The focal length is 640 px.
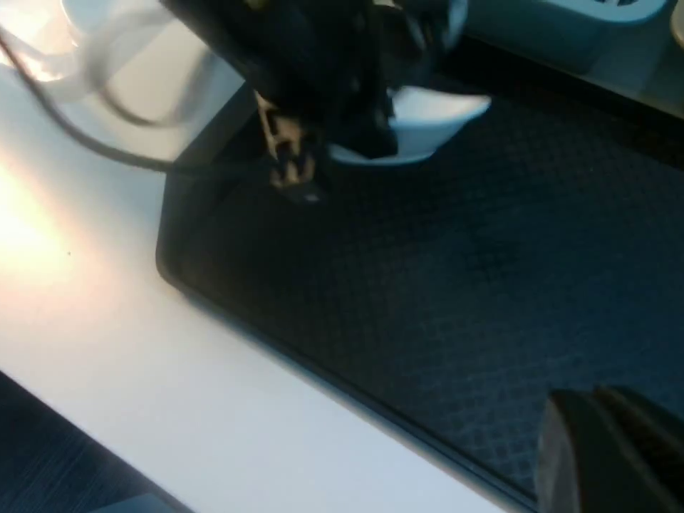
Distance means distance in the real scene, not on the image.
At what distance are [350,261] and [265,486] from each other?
16.7cm

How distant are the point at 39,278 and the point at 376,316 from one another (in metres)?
0.27

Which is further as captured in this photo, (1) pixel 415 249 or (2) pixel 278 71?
(1) pixel 415 249

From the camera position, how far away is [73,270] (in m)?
0.51

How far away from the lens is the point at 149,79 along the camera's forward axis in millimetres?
565

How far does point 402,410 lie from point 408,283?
92 mm

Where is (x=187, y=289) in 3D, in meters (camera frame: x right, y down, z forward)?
(-0.115, 0.025, 0.481)

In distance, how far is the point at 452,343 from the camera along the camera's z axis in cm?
44.3

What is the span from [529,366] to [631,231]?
128 mm

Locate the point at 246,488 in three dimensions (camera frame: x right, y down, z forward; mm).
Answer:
(-62, 152, 422)

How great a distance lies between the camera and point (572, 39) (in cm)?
47.9

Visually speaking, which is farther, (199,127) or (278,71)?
(199,127)

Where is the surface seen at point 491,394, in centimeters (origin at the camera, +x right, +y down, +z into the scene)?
(9.9, 9.2, 42.6)

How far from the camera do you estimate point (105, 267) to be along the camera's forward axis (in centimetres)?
50.5

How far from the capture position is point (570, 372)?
42.6cm

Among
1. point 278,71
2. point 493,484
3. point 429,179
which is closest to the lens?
point 278,71

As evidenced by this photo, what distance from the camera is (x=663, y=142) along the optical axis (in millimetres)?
491

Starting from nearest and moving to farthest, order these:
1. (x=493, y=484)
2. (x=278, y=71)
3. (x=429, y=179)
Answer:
(x=278, y=71) → (x=493, y=484) → (x=429, y=179)

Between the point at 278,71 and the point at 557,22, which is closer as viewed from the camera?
the point at 278,71

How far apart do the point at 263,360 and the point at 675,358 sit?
277mm

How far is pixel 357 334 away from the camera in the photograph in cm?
45.4

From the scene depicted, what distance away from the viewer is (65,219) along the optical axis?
1.735 feet

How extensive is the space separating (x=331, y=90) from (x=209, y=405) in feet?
0.78
